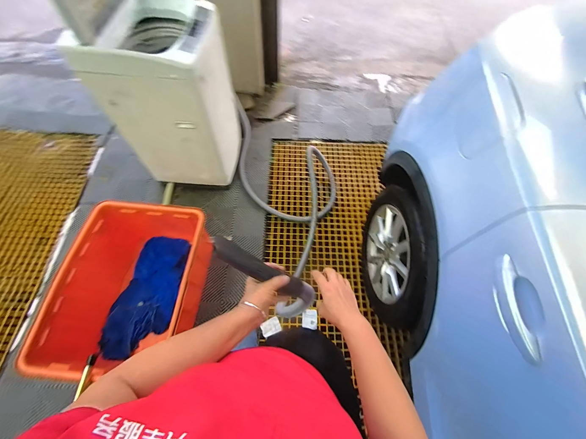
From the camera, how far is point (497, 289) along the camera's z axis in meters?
0.564

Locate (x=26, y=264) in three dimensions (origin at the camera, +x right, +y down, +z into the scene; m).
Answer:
(-1.484, 0.251, 1.411)

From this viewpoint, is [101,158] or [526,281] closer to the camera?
[526,281]

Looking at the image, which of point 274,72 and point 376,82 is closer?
point 274,72

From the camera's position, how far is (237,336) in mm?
453

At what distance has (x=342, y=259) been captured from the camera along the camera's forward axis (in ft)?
5.227

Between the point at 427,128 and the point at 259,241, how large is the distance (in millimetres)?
1069

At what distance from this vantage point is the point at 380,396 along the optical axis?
39.7 cm

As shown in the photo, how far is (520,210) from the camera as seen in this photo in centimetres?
55.3

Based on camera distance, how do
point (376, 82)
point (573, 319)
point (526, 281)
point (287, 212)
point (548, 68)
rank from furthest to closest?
1. point (376, 82)
2. point (287, 212)
3. point (548, 68)
4. point (526, 281)
5. point (573, 319)

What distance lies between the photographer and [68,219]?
1.564m

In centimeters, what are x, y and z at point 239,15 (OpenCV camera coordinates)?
(-34.1, -128.6, 159.6)

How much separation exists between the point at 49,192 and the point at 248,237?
1351 millimetres

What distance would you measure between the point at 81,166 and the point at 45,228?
478 mm

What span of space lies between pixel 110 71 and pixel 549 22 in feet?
5.113

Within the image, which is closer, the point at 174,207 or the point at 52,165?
the point at 174,207

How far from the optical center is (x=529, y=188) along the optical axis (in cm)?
56.1

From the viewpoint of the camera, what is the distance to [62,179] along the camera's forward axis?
66.60 inches

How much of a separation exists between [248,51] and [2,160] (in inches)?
71.15

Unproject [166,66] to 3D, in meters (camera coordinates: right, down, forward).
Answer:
(-0.519, -0.628, 1.035)

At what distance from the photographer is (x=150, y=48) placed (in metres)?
1.314

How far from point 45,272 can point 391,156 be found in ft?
6.438

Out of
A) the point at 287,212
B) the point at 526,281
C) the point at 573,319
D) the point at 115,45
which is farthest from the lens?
the point at 287,212
